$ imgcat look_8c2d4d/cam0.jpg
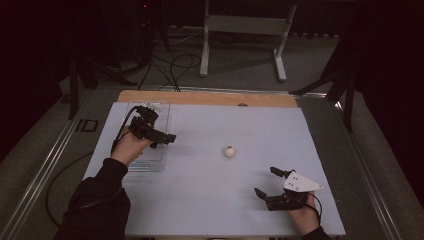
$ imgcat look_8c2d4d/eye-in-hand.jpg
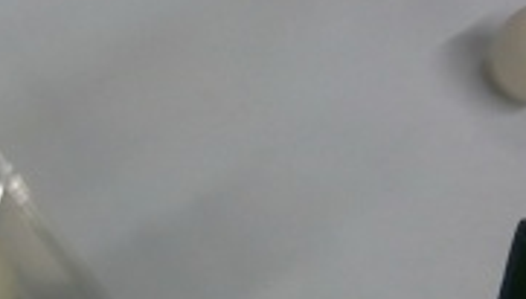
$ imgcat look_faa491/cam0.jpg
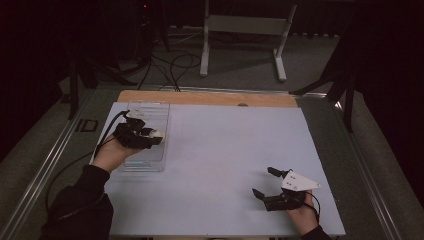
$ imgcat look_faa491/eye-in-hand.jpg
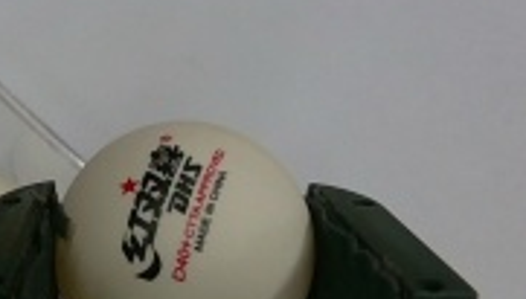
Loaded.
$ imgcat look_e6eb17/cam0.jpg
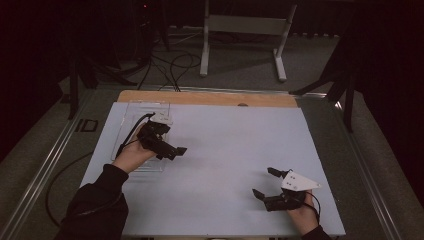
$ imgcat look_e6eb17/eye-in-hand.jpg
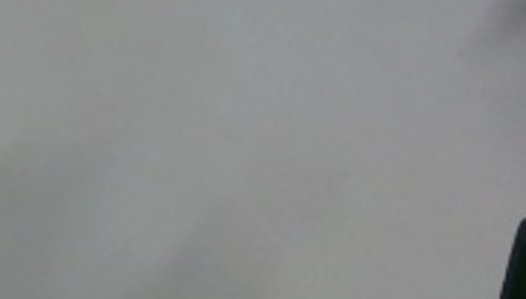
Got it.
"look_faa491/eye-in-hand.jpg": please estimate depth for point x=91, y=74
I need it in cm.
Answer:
26.4
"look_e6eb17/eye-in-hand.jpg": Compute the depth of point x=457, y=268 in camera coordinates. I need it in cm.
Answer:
26.9
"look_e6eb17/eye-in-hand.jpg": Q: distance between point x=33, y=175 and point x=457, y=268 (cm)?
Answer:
17.3
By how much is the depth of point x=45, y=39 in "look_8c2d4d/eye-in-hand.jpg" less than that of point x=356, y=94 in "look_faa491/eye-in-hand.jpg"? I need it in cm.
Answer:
5.3
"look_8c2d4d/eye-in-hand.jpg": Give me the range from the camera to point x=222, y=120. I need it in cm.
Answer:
24.7
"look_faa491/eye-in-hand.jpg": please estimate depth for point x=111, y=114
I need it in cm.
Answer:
25.6
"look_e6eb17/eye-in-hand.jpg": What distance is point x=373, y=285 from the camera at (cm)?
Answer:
25.5
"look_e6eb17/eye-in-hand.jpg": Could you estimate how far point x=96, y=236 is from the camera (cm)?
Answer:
23.3
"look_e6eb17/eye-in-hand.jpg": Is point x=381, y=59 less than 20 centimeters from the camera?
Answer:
No.
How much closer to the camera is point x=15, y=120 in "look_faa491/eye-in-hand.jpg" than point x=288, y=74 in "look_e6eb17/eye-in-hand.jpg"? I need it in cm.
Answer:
5.7
